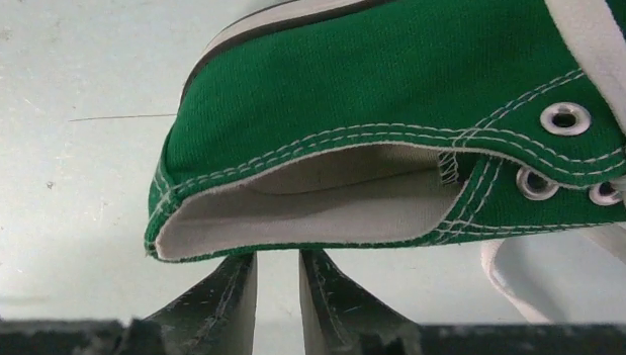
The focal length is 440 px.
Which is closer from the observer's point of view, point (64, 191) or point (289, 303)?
point (64, 191)

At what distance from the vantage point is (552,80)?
106 millimetres

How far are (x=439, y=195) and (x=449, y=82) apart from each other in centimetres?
2.8

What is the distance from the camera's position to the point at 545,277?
0.20 meters

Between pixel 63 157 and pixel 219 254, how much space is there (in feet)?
0.38

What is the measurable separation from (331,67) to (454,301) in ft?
0.47

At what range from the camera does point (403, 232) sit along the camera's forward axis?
0.11 metres

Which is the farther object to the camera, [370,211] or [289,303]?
[289,303]

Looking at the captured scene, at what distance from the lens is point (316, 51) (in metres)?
0.12

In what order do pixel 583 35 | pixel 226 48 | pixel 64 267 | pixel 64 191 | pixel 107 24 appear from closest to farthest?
1. pixel 583 35
2. pixel 226 48
3. pixel 107 24
4. pixel 64 191
5. pixel 64 267

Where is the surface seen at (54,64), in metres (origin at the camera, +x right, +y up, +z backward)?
(-0.101, 0.044, -0.163)

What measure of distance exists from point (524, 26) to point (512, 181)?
38 millimetres

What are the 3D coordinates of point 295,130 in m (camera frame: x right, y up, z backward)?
(-0.004, 0.012, -0.109)

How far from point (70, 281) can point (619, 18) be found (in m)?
0.24

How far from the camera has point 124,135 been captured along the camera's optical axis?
175 mm

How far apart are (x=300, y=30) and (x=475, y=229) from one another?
0.228 ft

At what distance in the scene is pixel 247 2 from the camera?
0.15m

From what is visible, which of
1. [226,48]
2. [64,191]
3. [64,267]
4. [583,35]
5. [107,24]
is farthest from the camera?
[64,267]

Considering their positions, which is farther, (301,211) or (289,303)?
(289,303)

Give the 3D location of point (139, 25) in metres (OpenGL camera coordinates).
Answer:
(-0.063, 0.055, -0.155)

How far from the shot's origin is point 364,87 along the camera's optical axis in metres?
0.11

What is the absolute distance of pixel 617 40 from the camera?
96 mm

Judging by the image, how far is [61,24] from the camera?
0.16 metres
